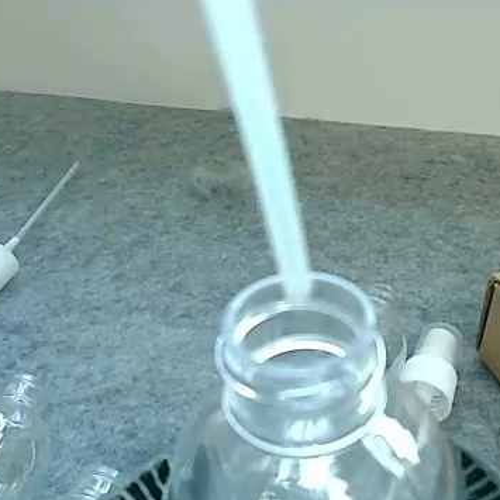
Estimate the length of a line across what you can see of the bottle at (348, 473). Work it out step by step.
Real size ≈ 4.5 cm
Opposite edges: (173, 473), (458, 473)
Size in pixels = 458 − 173 = 285 px
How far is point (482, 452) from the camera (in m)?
0.239
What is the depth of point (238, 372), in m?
0.083
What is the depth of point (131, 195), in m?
0.408
